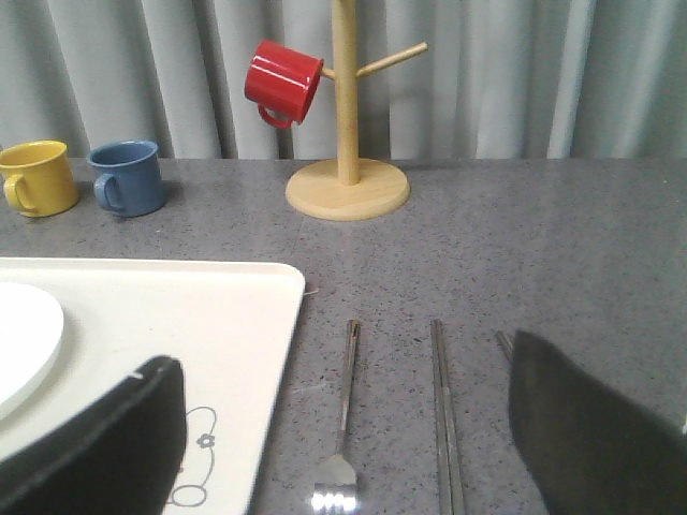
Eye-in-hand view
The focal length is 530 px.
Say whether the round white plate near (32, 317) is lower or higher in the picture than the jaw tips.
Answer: The round white plate near (32, 317) is higher in the picture.
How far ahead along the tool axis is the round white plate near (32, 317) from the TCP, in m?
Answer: 0.293 meters ahead.
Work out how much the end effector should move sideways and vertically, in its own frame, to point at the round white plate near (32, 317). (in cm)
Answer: To line the gripper up with the round white plate near (32, 317) in its own frame, it should move 26.0 centimeters left and 14.0 centimeters down.
